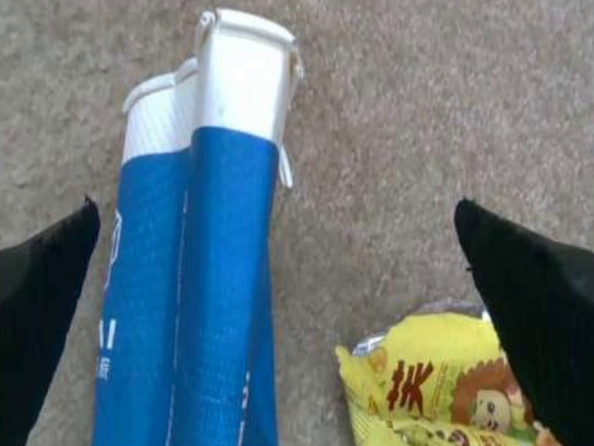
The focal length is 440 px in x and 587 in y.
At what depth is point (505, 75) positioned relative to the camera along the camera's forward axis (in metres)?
0.277

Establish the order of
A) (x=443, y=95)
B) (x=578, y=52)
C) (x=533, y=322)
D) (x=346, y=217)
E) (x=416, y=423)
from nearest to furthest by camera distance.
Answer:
(x=533, y=322) < (x=416, y=423) < (x=346, y=217) < (x=443, y=95) < (x=578, y=52)

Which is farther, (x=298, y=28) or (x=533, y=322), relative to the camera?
(x=298, y=28)

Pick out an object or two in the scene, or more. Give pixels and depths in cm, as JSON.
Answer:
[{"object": "yellow wrapper", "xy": [456, 406], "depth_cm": 18.5}]

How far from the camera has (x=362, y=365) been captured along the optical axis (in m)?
0.178

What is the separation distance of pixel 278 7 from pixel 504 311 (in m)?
0.171

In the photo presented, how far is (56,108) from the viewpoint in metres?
0.179

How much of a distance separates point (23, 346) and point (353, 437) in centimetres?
13.9

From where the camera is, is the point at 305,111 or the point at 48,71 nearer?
the point at 48,71

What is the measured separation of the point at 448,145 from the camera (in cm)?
24.7

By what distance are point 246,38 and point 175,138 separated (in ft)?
0.162

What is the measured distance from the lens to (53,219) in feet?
0.546

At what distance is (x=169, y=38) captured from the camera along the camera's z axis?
20.8 centimetres

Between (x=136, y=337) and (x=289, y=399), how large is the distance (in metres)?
0.070

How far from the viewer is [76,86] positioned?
0.606 ft

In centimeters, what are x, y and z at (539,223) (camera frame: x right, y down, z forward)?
(12.9, 0.0, 25.3)

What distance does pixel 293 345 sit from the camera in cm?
18.7

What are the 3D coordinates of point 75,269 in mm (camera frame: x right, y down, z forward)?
(-55, 9, 103)
